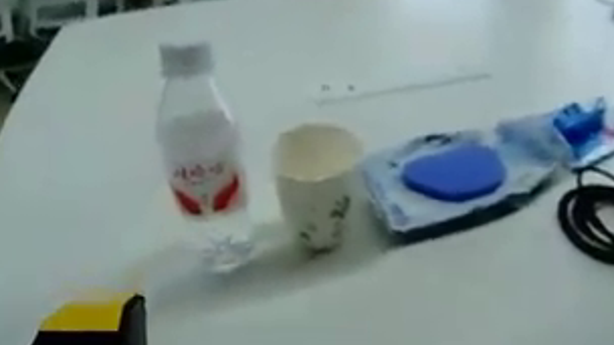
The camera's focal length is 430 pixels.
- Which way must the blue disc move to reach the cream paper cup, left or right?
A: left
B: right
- A
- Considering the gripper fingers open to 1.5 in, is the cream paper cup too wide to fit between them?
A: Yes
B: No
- A
